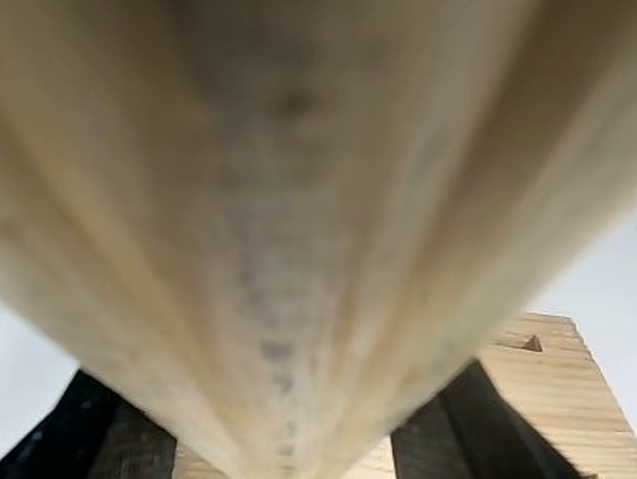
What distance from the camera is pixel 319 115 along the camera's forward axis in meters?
0.046

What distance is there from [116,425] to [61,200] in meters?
0.032

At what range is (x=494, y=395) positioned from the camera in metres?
0.067

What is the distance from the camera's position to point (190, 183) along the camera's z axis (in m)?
0.049

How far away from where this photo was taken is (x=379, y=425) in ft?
0.245

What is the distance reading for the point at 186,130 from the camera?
0.152 feet

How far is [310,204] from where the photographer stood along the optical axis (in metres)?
0.050

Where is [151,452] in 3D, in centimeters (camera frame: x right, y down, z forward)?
(-2.7, 3.4, 6.9)

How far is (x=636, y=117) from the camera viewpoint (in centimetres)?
5.0

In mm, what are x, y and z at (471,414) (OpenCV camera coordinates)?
(22, 25, 64)

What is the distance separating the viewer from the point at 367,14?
43mm

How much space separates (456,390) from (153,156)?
52 millimetres

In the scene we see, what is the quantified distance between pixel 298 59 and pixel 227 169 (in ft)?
0.040

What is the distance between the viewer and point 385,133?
0.047 metres

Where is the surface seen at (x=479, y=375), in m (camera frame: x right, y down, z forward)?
(0.025, 0.021, 0.070)
